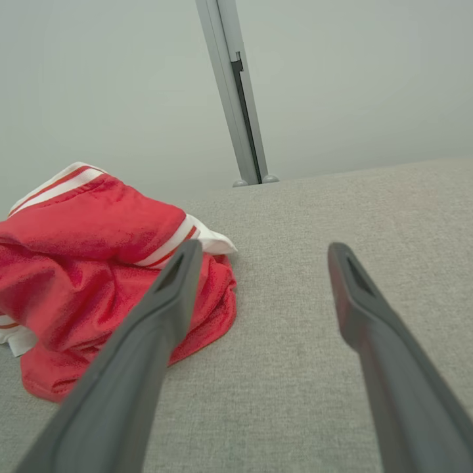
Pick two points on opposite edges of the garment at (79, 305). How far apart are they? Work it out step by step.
Real span ≈ 15.2 cm
Opposite edges: (20, 362), (181, 209)
Span in the image = √((181 - 20)² + (362 - 209)²) = 222 px
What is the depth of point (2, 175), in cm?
79.4
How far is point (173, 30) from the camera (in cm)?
58.6
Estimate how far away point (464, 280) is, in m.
0.230
